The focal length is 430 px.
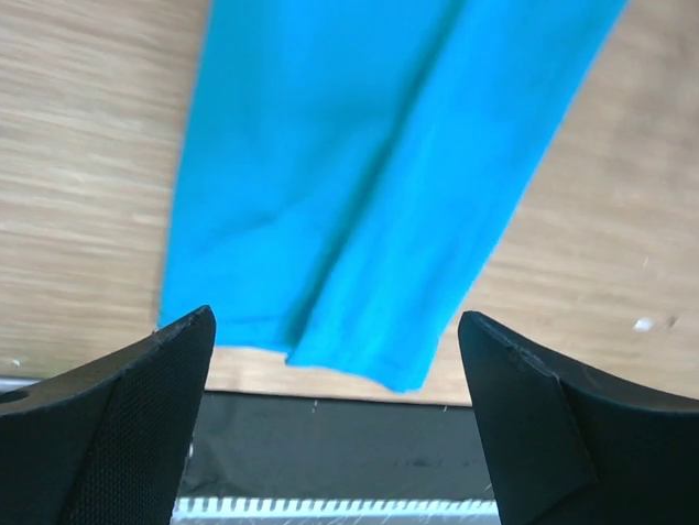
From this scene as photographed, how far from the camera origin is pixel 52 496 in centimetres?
6.5

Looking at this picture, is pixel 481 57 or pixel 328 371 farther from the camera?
pixel 328 371

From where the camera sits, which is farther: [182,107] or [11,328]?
[11,328]

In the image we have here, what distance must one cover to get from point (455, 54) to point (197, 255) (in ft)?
0.604

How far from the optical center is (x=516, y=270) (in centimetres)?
30.6

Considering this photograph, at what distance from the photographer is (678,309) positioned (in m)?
0.353

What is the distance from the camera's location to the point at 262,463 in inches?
13.13

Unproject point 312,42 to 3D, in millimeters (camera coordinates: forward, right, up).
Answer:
(221, -19, 113)

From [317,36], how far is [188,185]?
104mm

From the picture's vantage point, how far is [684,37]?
0.842ft

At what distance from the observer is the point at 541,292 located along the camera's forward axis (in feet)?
1.045

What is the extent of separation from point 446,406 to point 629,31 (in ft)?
0.933

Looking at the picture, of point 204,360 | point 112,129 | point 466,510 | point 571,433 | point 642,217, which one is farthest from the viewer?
point 466,510

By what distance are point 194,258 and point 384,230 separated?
4.58 inches

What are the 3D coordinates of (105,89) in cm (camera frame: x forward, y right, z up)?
(21.3, -12.2, 8.6)

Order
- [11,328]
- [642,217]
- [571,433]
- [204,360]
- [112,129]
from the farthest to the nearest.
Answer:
[642,217]
[11,328]
[112,129]
[204,360]
[571,433]

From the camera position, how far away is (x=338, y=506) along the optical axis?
0.371 metres

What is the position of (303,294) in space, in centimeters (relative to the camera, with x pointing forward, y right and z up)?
(28.0, -3.0, -2.1)

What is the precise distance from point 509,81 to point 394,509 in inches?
14.09

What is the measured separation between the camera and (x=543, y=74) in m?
0.248

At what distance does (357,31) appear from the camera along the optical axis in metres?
0.222

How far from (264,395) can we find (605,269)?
10.60 inches

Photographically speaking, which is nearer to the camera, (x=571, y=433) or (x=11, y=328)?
(x=571, y=433)
